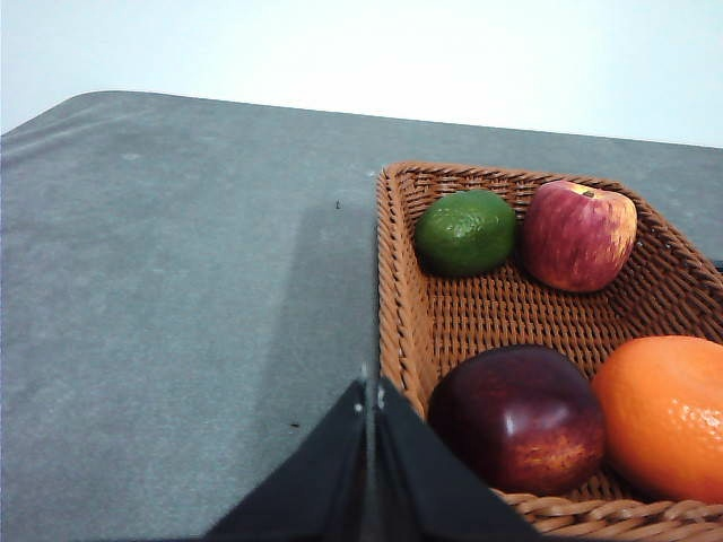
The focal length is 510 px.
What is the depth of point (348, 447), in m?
0.092
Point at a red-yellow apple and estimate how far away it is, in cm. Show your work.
Location: (578, 228)
Endpoints: (566, 289), (588, 187)
Size in the image = √((588 - 566)² + (289 - 187)²) = 104 px
Physical size ≈ 6.8 cm
Depth = focal length × physical size / size in the image = 510 × 6.8 / 104 = 33.3 cm
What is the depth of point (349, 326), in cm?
32.6
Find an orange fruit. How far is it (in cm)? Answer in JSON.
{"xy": [659, 386], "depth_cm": 20.8}
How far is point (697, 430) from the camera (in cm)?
19.5
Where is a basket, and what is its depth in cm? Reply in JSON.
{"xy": [437, 321], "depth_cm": 32.1}
